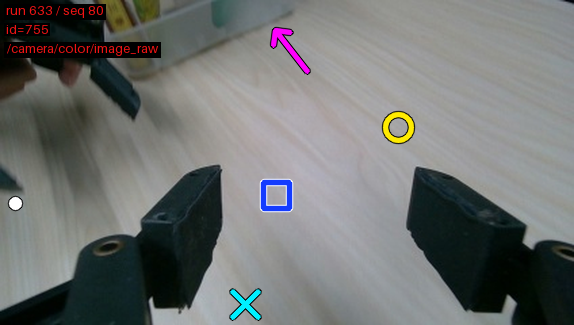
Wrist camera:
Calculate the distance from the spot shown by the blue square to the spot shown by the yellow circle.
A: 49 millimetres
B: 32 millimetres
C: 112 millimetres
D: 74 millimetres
C
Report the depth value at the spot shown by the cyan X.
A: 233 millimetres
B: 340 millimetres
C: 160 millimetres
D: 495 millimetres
C
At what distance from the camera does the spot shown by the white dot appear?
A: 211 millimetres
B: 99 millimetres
A
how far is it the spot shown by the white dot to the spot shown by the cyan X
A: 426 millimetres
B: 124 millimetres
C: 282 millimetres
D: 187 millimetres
D
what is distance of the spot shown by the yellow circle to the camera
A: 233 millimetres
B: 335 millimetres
A
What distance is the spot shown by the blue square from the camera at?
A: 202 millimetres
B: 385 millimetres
A
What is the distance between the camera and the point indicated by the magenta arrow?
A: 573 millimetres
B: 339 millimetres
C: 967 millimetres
B
